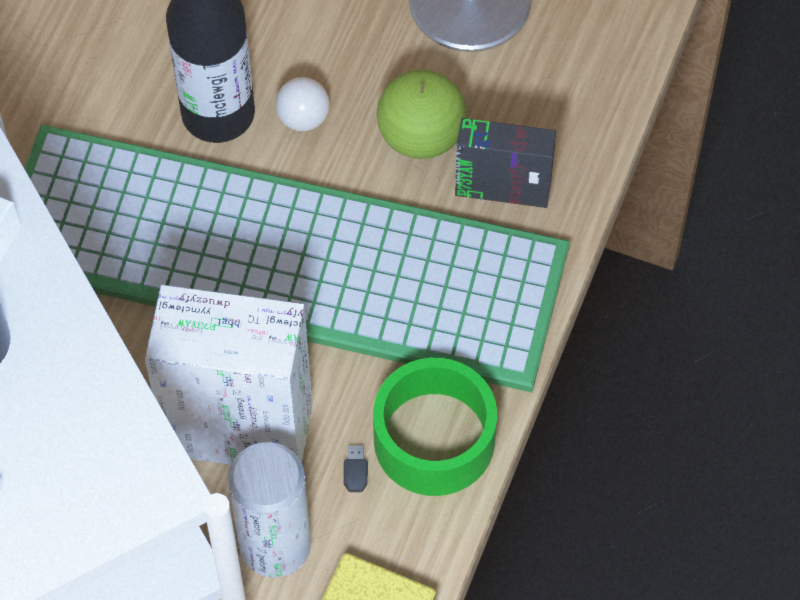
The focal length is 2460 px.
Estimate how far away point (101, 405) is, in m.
1.553
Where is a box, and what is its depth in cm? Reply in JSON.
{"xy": [230, 371], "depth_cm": 169.9}
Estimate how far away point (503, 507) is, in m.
2.520
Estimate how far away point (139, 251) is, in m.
1.913
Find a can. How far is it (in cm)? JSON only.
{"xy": [270, 509], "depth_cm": 169.2}
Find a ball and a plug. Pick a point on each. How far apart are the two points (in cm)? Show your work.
Ball: at (302, 104), depth ≈ 194.7 cm
Plug: at (355, 470), depth ≈ 183.7 cm
Offset in the image plane ≈ 28.5 cm
Depth offset = 194.7 - 183.7 = 11.0 cm
Distance = sqrt(offset in the image plane^2 + depth offset^2) = sqrt(28.5^2 + 11.0^2) = 30.5 cm
